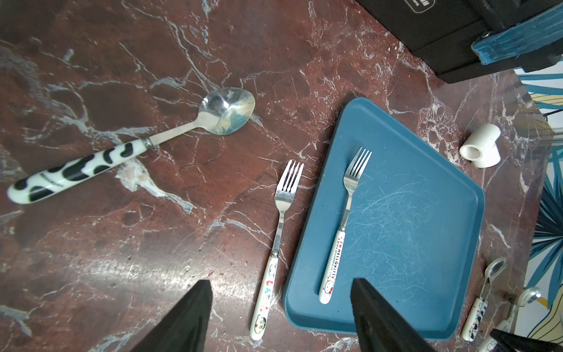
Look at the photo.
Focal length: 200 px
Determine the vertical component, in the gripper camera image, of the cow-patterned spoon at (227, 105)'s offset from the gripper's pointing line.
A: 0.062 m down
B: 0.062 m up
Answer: B
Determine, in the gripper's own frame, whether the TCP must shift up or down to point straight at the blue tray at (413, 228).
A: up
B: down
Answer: B
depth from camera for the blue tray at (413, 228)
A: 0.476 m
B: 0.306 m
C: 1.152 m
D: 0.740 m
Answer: B
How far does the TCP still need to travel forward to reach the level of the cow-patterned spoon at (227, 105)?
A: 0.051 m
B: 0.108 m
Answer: B
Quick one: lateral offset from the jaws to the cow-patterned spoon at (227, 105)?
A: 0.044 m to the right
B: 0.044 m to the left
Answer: B
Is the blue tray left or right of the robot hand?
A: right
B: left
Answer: A
